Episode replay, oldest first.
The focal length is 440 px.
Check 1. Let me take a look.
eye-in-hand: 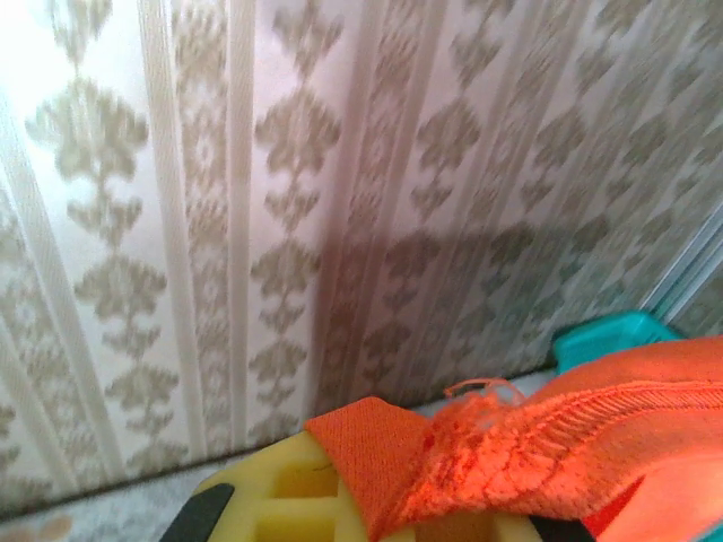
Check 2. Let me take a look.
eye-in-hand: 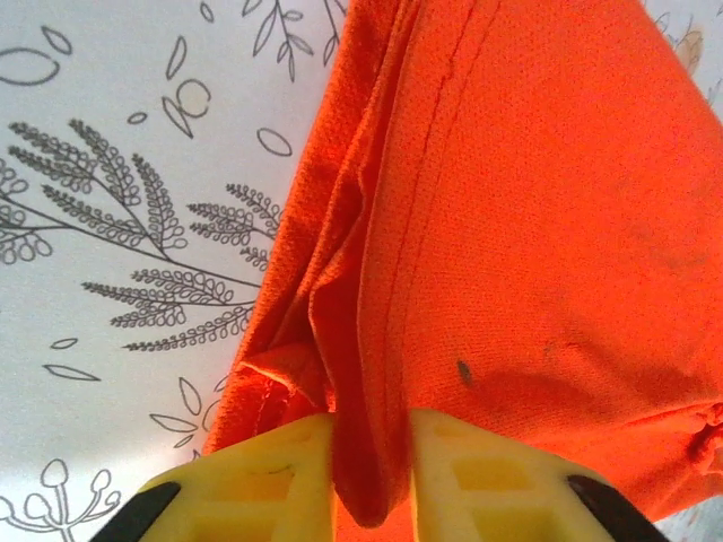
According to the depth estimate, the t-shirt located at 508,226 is 12.5 centimeters from the camera.
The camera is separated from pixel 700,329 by 23.3 centimeters.
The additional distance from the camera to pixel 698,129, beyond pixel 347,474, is 7.9 centimeters.
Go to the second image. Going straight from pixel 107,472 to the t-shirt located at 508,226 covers 11.4 centimeters.
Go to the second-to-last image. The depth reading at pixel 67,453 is 46.3 centimeters.
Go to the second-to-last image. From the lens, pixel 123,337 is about 39.7 centimeters away.
